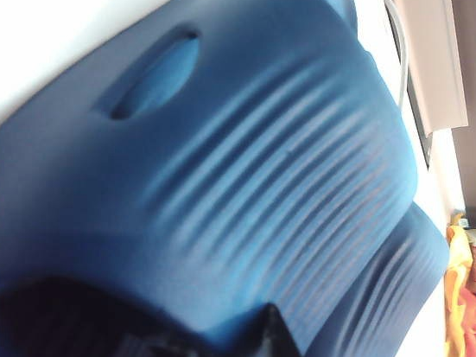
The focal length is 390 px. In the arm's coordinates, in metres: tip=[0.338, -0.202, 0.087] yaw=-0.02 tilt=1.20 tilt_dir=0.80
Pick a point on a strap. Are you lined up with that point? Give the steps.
Strap: pixel (276, 151)
Where the gripper would land, going straight down: (231, 317)
Offset right in the image ≈ 0.001 m
Offset up in the image ≈ 0.041 m
Image right, in the arm's axes = (cos(yaw), sin(yaw)) = (cos(-0.02), sin(-0.02)) = (1.000, -0.020)
Image up, in the arm's axes = (-sin(yaw), cos(yaw)) = (0.020, 1.000)
Move = offset right × image right + offset up × image up = 0.001 × (1.000, -0.020) + 0.041 × (0.020, 1.000) = (0.002, 0.041) m
Target = tip + move = (0.338, -0.202) + (0.002, 0.041) = (0.340, -0.161) m
Distance to move = √(0.002² + 0.041²) = 0.041 m
Lined up (within 0.02 m)? 0.041 ≥ 0.02, so no
